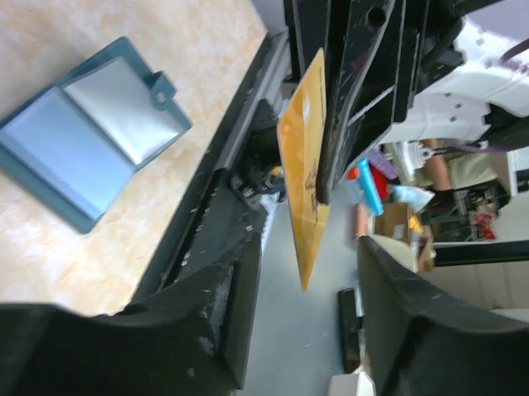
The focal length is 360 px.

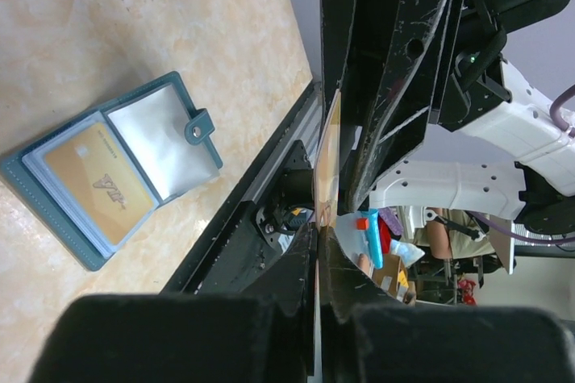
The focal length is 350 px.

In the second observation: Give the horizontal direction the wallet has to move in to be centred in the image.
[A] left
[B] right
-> [B] right
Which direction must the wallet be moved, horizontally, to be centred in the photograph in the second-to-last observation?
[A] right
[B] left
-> [A] right
